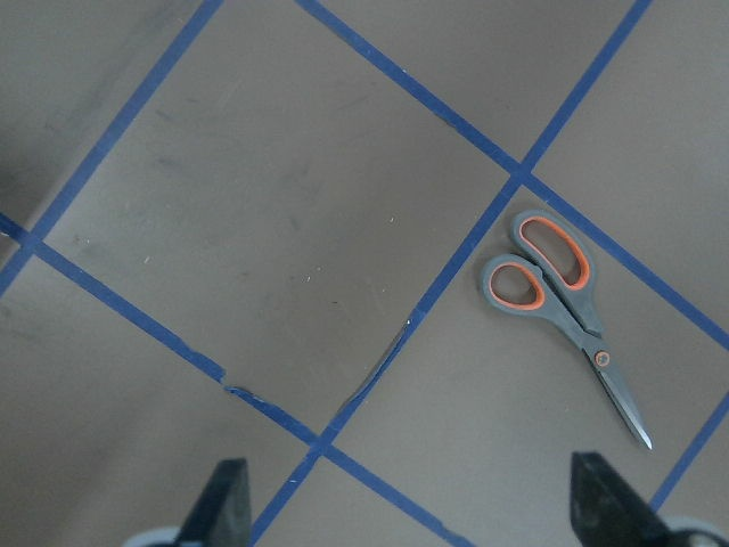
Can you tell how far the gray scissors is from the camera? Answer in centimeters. ~37.7 cm.
